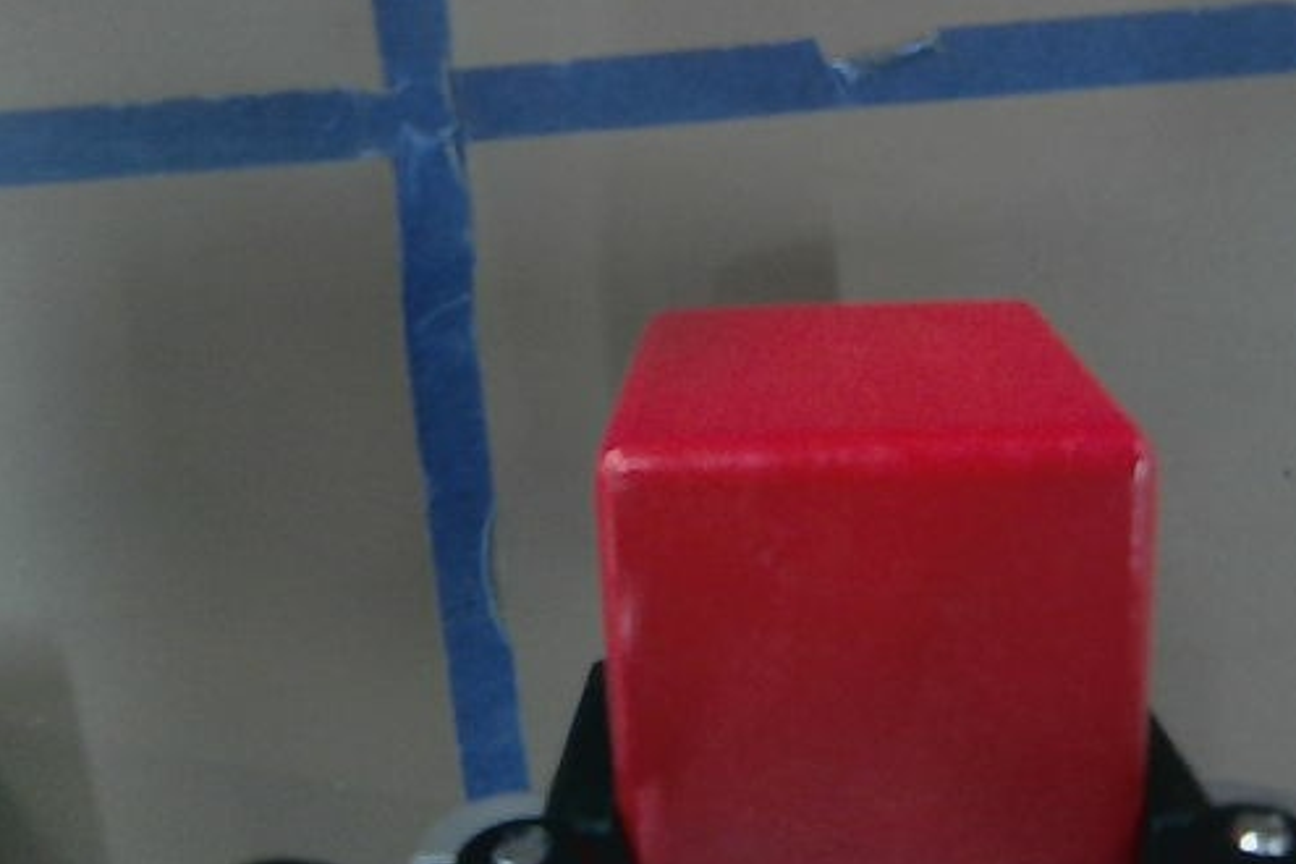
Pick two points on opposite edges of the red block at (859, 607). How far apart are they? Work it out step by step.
Actual size: about 5.3 cm
Opposite edges: (606, 607), (1148, 607)
Size in the image = 1148 - 606 = 542 px
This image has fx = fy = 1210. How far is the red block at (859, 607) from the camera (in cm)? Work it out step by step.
Distance = focal length * actual size / size in the image = 1210 * 5.3 / 542 = 11.8 cm
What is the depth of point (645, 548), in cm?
11.3
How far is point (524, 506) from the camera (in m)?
0.18
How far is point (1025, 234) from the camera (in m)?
0.17
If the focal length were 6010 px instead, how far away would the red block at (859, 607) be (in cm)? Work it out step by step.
Distance = focal length * actual size / size in the image = 6010 * 5.3 / 542 = 58.8 cm
